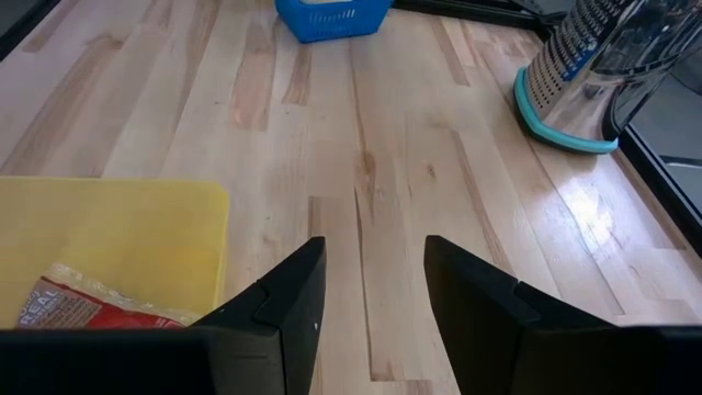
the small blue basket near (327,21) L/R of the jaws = left
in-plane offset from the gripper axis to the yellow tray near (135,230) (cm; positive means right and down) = (-16.7, 6.1)
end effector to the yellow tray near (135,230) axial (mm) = 138
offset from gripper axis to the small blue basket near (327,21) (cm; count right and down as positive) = (-3.9, -10.4)
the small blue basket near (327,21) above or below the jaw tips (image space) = above
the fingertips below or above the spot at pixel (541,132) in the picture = below
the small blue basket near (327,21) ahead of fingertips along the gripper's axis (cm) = 42.4
